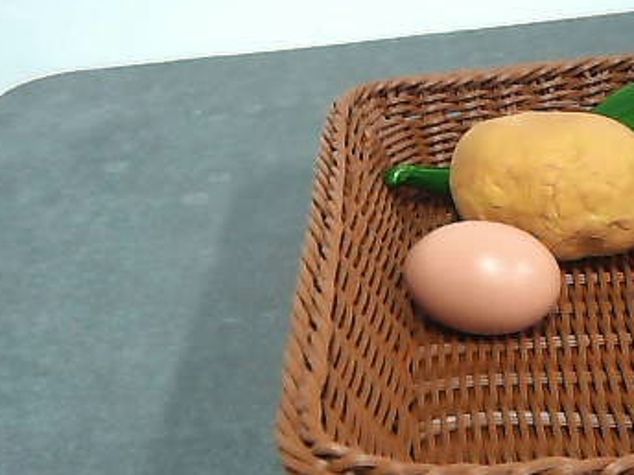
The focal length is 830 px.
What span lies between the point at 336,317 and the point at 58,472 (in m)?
0.121

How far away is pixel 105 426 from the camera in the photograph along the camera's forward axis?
12.65 inches

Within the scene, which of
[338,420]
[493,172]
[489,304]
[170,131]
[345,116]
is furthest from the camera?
[170,131]

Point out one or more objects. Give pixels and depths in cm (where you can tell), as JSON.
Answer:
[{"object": "wicker basket", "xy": [375, 466]}, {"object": "orange round fruit", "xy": [566, 181], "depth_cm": 32.6}, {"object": "egg", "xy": [483, 275], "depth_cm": 30.2}]

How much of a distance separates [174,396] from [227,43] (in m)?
0.443

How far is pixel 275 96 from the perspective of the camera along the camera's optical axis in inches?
24.60

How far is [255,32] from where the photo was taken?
2.329ft

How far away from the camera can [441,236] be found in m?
0.319

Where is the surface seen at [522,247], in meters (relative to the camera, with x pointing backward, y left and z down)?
(-0.306, -0.076, 0.004)

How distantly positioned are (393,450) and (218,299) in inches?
5.84

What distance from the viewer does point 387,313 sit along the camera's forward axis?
315 mm

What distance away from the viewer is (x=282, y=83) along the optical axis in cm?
64.8

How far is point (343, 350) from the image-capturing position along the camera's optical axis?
259 millimetres

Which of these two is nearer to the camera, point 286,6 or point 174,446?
point 174,446

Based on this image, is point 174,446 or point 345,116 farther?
point 345,116

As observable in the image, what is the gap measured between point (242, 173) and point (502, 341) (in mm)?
239

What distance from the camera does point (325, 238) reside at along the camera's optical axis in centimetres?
30.3

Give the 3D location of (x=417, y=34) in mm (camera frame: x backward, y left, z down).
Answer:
(-711, -84, -170)
